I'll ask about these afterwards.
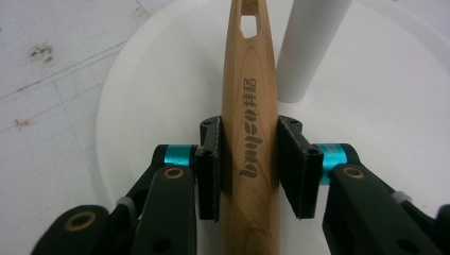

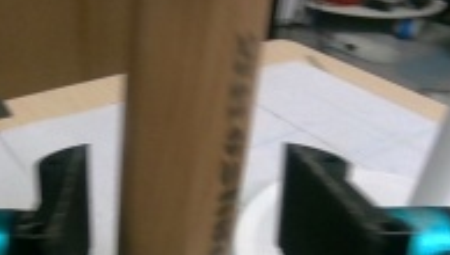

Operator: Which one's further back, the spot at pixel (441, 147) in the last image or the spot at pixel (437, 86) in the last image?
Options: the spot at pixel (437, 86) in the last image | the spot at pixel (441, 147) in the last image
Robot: the spot at pixel (437, 86) in the last image
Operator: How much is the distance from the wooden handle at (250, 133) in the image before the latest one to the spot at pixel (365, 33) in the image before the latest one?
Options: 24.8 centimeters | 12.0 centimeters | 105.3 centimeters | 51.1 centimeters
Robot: 12.0 centimeters
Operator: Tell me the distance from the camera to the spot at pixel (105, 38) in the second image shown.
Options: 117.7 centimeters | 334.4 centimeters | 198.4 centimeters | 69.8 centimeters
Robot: 198.4 centimeters
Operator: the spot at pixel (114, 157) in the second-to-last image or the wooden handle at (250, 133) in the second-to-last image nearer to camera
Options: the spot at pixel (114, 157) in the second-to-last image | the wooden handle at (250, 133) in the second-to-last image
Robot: the wooden handle at (250, 133) in the second-to-last image
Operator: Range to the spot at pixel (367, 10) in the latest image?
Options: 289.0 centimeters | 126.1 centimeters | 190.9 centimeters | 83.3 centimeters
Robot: 289.0 centimeters
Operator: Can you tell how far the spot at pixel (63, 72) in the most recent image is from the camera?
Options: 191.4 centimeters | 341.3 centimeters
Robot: 191.4 centimeters
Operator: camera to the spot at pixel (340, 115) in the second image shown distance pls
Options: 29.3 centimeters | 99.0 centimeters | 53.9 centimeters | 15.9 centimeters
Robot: 53.9 centimeters
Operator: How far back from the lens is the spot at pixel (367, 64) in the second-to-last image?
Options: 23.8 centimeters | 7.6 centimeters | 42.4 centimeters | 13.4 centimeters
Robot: 13.4 centimeters
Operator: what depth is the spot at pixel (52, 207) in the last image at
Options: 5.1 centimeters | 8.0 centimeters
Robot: 8.0 centimeters
